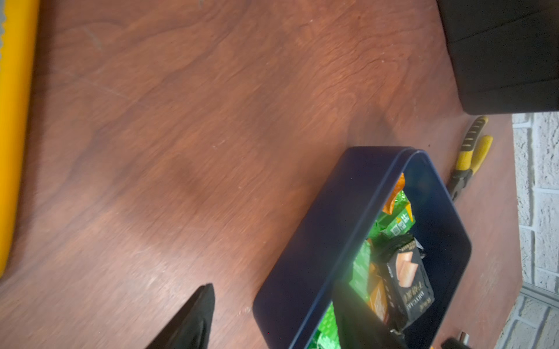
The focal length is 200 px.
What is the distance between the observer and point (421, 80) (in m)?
0.230

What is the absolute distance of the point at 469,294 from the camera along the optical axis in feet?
1.361

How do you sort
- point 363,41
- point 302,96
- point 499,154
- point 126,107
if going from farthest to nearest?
point 499,154 > point 363,41 > point 302,96 > point 126,107

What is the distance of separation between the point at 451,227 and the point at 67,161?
0.324m

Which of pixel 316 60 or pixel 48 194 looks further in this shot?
pixel 316 60

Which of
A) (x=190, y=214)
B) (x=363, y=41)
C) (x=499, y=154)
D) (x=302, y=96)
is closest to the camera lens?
(x=190, y=214)

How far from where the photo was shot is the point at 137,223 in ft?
0.392

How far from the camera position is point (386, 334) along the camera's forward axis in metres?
0.061

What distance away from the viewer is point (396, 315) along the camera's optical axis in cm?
18.4

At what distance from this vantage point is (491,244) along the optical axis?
17.07 inches

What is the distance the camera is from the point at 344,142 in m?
0.188

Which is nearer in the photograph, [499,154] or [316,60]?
[316,60]

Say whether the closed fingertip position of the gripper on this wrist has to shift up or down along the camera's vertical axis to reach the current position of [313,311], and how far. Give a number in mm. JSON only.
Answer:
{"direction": "down", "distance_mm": 31}

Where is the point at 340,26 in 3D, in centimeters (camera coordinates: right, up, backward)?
(5.5, 12.1, -16.7)

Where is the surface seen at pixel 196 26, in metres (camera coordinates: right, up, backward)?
(-0.049, 0.086, -0.119)

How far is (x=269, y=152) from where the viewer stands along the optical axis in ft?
0.503

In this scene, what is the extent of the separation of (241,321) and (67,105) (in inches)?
7.02

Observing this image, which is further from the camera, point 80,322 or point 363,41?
point 363,41

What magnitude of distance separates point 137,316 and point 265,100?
0.533ft

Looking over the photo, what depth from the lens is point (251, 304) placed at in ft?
0.543

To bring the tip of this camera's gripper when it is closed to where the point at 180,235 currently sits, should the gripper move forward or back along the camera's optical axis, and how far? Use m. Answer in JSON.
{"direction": "forward", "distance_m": 0.036}

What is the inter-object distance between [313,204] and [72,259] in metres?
0.163

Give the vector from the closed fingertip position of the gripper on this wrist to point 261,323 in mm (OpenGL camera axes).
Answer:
(-11, -53, -53)

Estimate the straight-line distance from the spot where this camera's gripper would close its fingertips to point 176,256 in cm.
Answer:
7.7

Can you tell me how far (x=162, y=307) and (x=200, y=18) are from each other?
0.583ft

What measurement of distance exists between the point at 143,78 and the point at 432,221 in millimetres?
295

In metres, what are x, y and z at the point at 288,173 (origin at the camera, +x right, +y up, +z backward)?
(0.010, 0.004, -0.163)
